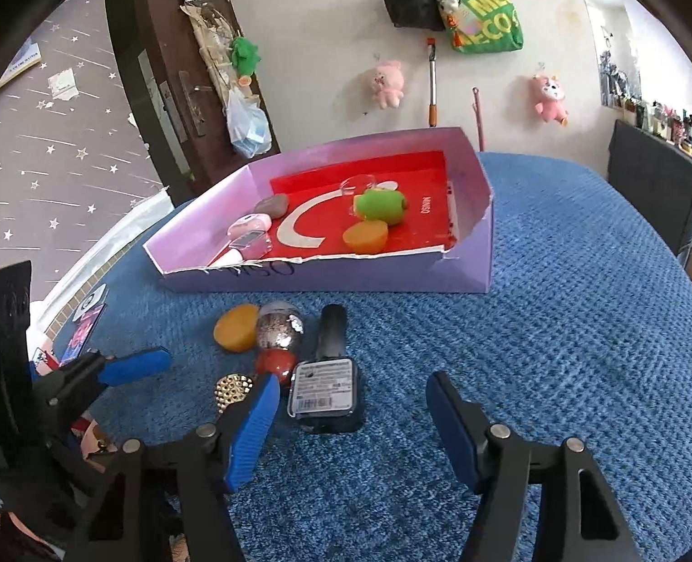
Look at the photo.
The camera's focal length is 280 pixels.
The z-distance from the camera to the purple box at (332, 279) is 18.7 cm.
The real-world distance between the glitter jar at (279, 327) and the orange disc at (234, 334) is approximately 4.1 cm.
The camera is separated from the orange disc at (234, 334) by 17.5 cm.
Measured in 3D, the distance from the point at (396, 132) to the gold studded cube at (233, 389) is 32.1 cm.
